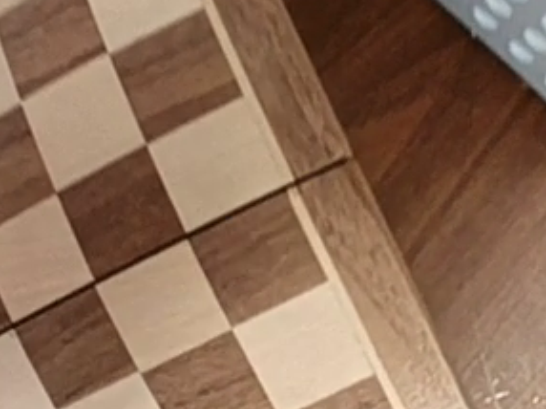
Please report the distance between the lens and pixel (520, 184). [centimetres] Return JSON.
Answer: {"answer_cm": 20.0}
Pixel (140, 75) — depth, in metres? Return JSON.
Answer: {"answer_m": 0.182}
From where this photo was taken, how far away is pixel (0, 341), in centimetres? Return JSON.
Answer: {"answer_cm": 18.3}
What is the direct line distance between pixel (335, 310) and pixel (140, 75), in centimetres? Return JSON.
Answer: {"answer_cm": 8.7}
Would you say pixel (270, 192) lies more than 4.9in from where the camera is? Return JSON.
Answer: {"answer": true}
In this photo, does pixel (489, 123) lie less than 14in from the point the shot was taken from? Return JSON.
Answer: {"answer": true}
